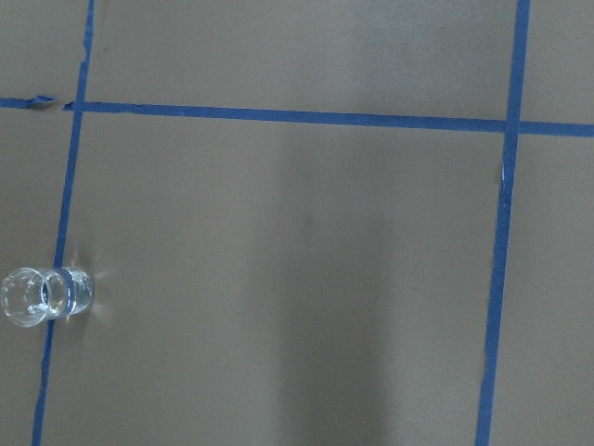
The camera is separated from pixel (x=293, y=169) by 382 mm.
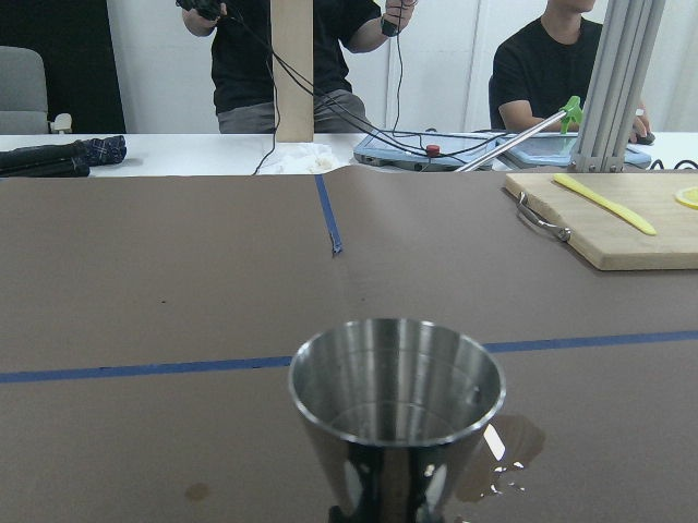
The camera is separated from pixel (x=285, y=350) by 344 mm.
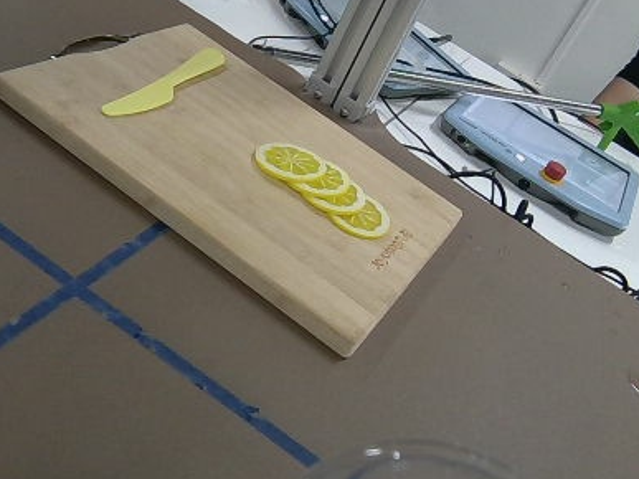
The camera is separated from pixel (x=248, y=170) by 601 mm.
